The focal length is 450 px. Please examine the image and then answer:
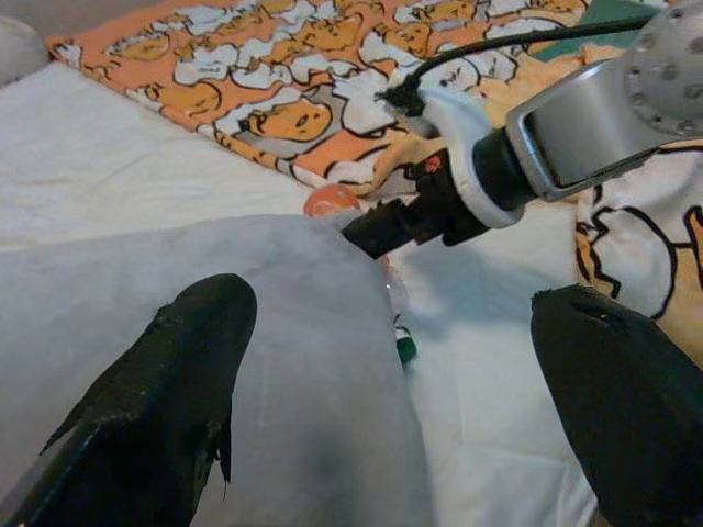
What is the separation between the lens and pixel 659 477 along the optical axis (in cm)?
6.2

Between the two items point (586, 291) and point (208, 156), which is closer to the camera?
point (586, 291)

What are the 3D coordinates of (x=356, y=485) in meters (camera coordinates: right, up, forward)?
(0.001, -0.097, 0.199)

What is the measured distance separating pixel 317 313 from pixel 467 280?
21.0 centimetres

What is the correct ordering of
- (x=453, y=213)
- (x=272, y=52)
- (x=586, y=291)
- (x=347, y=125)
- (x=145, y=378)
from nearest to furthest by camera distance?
(x=145, y=378), (x=586, y=291), (x=453, y=213), (x=347, y=125), (x=272, y=52)

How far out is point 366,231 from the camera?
307 millimetres

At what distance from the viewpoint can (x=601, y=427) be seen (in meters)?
0.07

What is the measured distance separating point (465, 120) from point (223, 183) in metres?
0.37

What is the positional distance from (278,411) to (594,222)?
0.35 m

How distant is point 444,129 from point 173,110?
0.56m

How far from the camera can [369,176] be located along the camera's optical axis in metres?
0.50

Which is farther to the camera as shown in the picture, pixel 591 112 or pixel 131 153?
pixel 131 153

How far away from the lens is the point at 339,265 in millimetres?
268

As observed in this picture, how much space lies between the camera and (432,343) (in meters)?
0.37

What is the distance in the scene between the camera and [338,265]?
26.8 centimetres

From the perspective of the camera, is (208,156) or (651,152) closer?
(651,152)

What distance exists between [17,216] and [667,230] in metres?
0.72

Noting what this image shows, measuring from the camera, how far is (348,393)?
0.22m

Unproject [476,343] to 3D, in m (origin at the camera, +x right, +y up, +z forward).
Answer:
(0.099, -0.063, 0.367)

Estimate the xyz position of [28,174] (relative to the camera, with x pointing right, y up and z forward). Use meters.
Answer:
(-0.456, 0.130, 0.623)

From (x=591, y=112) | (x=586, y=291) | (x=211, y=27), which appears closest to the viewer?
(x=586, y=291)

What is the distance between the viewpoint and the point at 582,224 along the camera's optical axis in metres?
0.42

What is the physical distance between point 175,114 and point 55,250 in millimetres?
474
